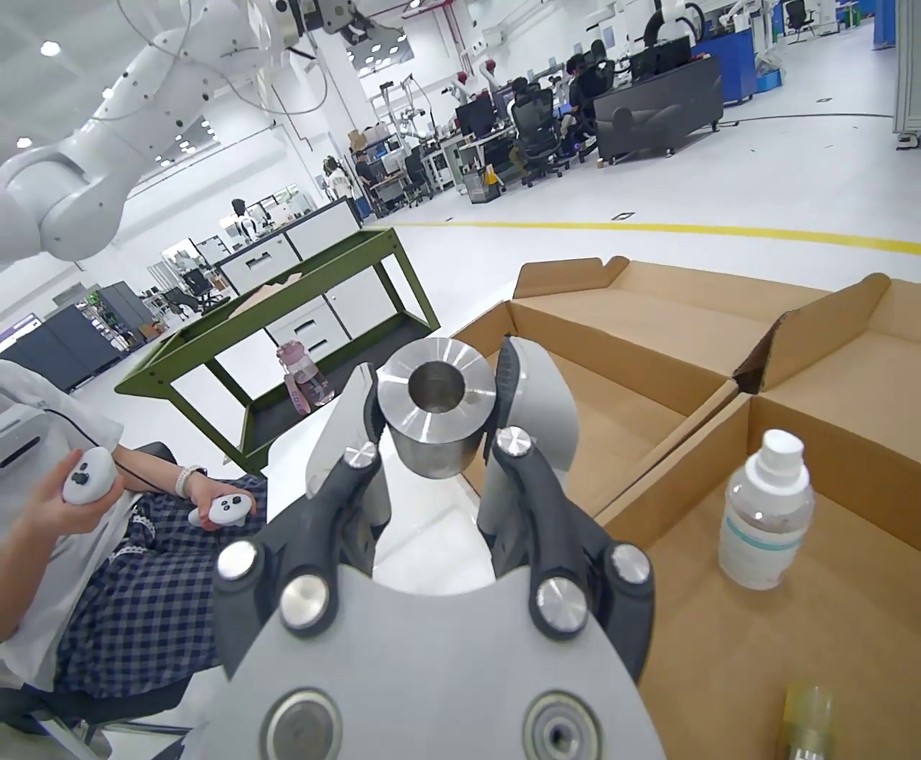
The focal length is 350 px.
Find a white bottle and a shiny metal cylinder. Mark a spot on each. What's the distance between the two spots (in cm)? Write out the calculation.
White bottle: pixel (768, 494), depth ≈ 15.2 cm
Shiny metal cylinder: pixel (449, 423), depth ≈ 10.5 cm
Offset across the image ≈ 15.9 cm
Depth offset = 15.2 - 10.5 = 4.7 cm
Total distance = √(offset across the image² + depth offset²) = √(15.9² + 4.7²) = 16.6 cm
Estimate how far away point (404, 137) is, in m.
5.747
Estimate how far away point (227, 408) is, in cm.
250.9
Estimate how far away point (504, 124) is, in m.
4.490
